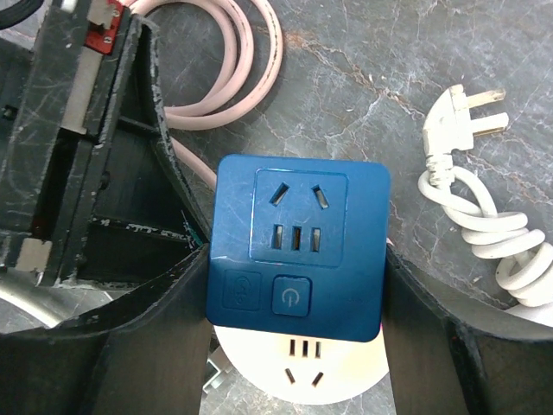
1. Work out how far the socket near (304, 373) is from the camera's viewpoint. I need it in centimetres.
Roughly 18.0 centimetres from the viewpoint.
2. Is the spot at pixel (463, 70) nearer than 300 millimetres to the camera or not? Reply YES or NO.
YES
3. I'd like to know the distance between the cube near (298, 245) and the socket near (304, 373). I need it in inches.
Around 3.4 inches.
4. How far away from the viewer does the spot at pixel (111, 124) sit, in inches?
It's roughly 5.2 inches from the lens.
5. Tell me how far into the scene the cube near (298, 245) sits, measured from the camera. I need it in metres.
That's 0.125 metres.
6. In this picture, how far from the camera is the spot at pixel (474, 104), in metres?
The spot at pixel (474, 104) sits about 0.184 metres away.
